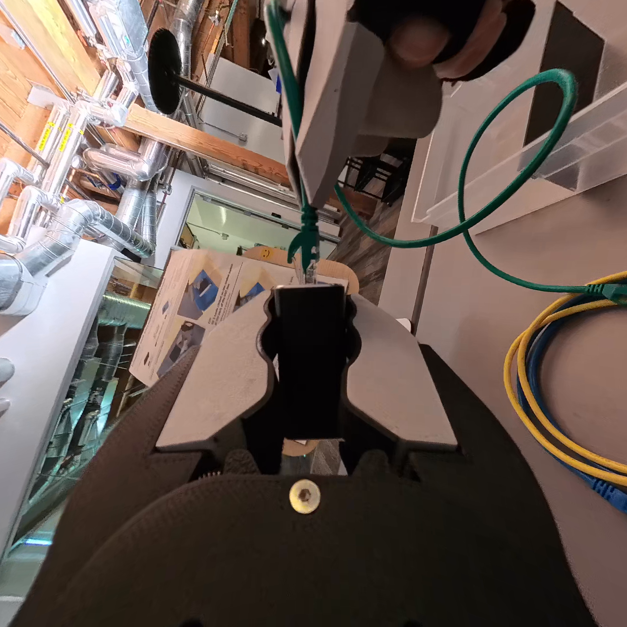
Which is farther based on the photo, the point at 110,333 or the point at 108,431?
the point at 108,431

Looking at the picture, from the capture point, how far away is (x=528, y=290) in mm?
296

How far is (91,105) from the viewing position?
2.26 m

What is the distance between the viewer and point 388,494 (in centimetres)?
5.0

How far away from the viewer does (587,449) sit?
211 mm

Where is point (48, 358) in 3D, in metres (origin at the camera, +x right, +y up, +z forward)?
(-2.295, -0.385, 2.275)

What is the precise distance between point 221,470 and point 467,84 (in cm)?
54.1

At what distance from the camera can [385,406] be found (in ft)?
0.23

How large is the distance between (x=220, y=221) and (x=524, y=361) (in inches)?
202.02

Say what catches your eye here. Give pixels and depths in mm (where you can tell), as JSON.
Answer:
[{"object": "black switch", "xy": [310, 366], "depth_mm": 104}, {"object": "clear plastic bin", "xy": [567, 165]}, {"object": "plug", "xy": [308, 247], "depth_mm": 123}]

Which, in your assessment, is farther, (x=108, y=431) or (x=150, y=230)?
(x=108, y=431)

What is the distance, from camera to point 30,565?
2.31 meters

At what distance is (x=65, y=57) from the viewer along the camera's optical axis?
2022 mm

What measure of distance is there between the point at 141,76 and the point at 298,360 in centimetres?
380.0

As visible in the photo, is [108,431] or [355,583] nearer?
[355,583]

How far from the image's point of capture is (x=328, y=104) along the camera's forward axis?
9.2 cm

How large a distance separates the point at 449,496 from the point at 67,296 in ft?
10.49

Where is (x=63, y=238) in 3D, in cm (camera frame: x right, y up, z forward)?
(-208.5, 62.7, 219.1)
